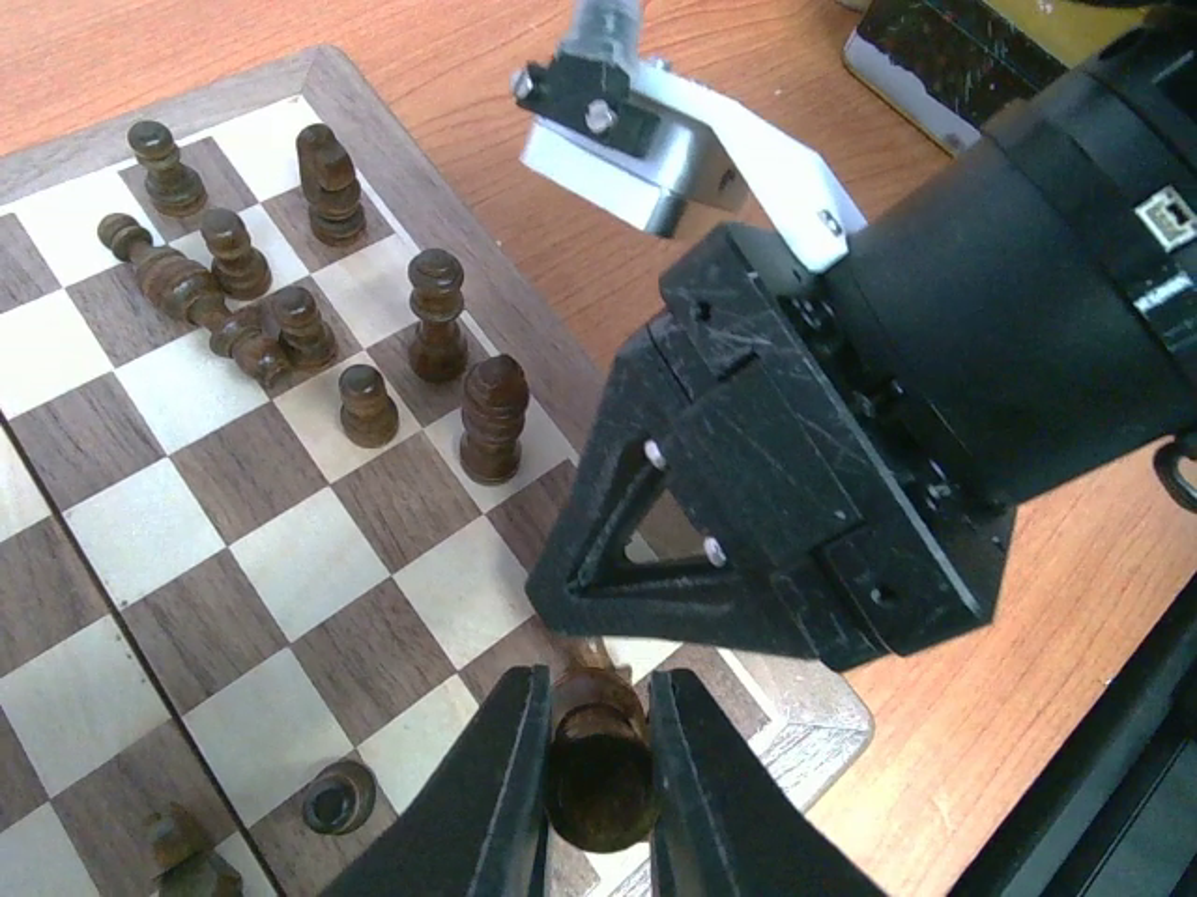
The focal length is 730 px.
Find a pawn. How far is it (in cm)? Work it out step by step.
Pixel: (238, 266)
Edge pixels: (206, 211), (257, 296)
Span in pixels = √((257 - 206)² + (296 - 211)²) = 99 px
Real span ≈ 2.7 cm
Distance from the camera = focal length · real span / span in pixels = 730 · 2.7 / 99 = 19.9 cm
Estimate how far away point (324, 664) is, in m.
0.182
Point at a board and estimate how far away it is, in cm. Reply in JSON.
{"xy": [251, 598], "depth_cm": 18.5}
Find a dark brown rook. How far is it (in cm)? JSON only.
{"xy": [496, 387], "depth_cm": 16.1}
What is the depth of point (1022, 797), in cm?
22.8
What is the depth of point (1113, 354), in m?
0.098
